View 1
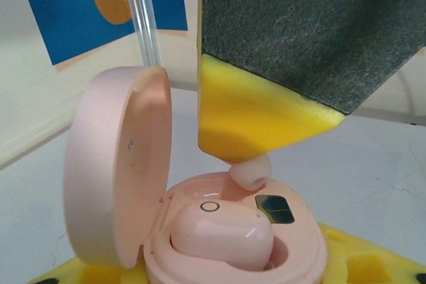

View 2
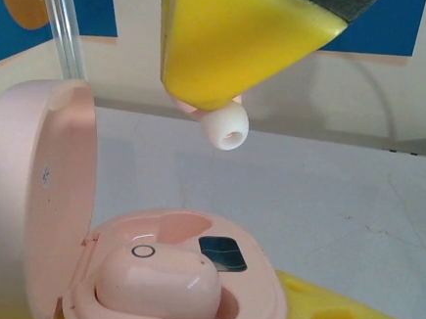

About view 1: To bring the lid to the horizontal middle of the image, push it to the right.
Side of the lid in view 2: left.
